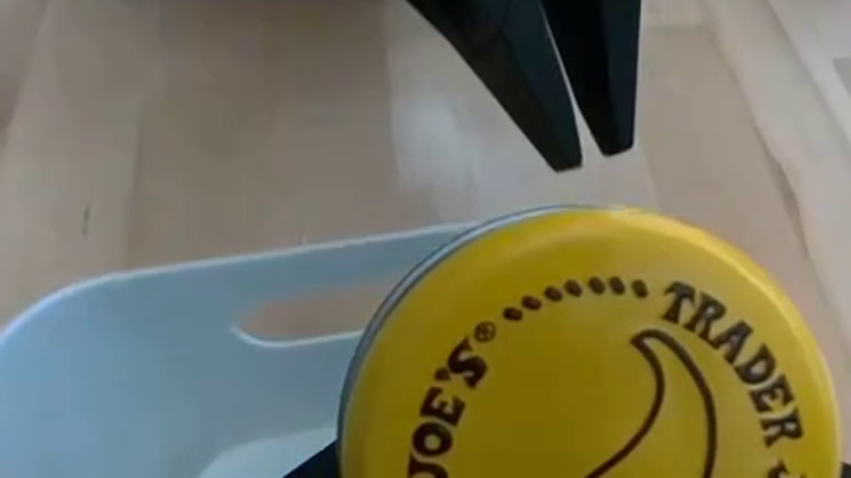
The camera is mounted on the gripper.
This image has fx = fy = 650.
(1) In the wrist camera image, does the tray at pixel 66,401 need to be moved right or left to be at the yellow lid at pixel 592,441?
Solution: right
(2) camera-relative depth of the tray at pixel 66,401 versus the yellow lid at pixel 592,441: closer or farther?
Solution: farther
